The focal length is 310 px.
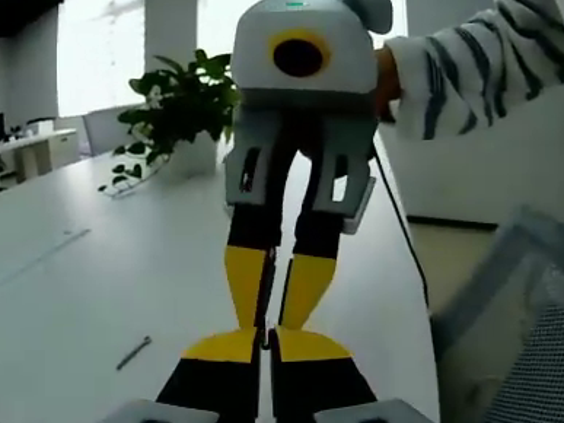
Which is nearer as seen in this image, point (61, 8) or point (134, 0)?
point (134, 0)

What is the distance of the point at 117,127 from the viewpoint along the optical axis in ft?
4.89

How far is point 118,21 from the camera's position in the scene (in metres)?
2.58

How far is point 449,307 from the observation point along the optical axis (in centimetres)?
29.1

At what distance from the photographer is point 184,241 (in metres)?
0.48

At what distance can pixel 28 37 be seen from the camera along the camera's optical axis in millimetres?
2946

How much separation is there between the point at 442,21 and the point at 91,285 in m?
2.51

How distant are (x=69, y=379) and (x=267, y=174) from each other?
0.27m

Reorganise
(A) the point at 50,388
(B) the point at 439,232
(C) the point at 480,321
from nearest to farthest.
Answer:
(A) the point at 50,388, (C) the point at 480,321, (B) the point at 439,232

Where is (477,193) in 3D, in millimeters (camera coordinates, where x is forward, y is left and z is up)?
(2110, -1562, 121)

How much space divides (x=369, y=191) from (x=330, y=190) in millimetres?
21

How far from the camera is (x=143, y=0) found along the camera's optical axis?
2433mm

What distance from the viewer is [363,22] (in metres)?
0.13

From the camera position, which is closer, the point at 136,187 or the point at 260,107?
the point at 260,107

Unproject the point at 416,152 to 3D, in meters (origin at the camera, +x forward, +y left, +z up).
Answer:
(2.175, -1.029, 0.435)

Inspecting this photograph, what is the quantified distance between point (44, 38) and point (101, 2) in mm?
1308

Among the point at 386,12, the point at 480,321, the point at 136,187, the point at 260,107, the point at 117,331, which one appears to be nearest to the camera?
the point at 386,12

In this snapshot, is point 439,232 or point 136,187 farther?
point 439,232

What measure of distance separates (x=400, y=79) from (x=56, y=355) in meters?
0.41

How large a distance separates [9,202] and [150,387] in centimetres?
78.8

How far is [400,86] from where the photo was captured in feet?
0.72

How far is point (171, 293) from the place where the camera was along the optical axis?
0.35m

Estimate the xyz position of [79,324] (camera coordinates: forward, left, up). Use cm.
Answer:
(27.9, 22.6, -13.3)
